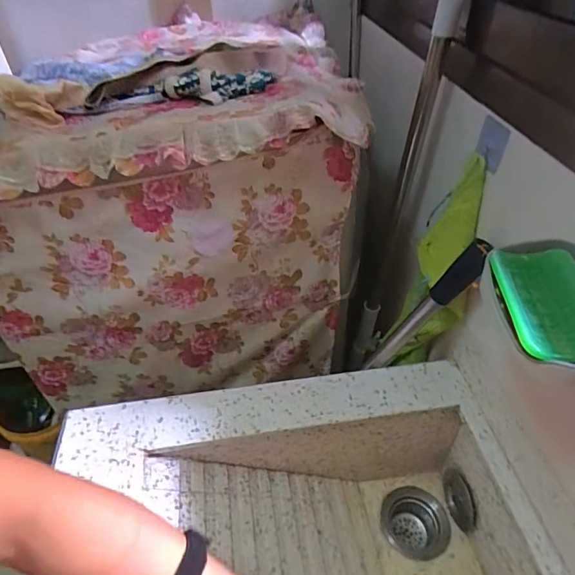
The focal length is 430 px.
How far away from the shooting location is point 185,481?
0.581m

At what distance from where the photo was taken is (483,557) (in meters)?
0.611

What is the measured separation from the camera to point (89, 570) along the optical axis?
29.1cm

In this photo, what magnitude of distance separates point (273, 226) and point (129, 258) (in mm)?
204

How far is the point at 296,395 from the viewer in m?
0.614

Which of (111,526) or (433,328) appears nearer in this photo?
(111,526)

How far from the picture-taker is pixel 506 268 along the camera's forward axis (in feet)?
1.213

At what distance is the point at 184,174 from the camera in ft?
1.720

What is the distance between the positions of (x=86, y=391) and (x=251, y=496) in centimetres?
36.3

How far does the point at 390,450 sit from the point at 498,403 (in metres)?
0.203

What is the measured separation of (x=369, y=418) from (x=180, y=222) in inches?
14.67

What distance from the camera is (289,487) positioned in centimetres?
65.0

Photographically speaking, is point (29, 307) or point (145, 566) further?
point (29, 307)

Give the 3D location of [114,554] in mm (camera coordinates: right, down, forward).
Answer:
(-120, 185, 298)

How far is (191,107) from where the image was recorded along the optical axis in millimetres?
542

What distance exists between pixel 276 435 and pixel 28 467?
0.350 m

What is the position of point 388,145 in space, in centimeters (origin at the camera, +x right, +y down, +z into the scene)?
(21.7, -30.6, 92.2)

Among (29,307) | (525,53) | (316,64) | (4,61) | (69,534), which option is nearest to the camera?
(69,534)

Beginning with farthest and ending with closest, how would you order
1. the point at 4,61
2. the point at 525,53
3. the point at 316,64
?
the point at 4,61
the point at 316,64
the point at 525,53

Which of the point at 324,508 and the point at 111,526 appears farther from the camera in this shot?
the point at 324,508

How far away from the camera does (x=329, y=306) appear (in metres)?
0.726

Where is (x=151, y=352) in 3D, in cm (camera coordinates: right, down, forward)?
(-22.9, 10.9, 72.3)

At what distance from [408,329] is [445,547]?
1.133ft
